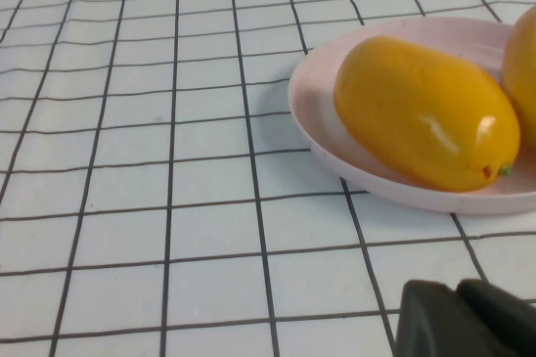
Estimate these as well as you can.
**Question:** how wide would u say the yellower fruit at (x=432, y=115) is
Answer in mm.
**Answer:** 65 millimeters

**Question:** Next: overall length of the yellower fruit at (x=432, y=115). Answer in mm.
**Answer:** 105 millimeters

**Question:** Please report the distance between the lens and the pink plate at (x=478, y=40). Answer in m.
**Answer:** 0.400 meters

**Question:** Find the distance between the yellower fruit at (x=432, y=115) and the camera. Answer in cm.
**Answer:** 28.3 centimeters

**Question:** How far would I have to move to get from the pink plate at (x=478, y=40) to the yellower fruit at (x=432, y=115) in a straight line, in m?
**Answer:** 0.153 meters

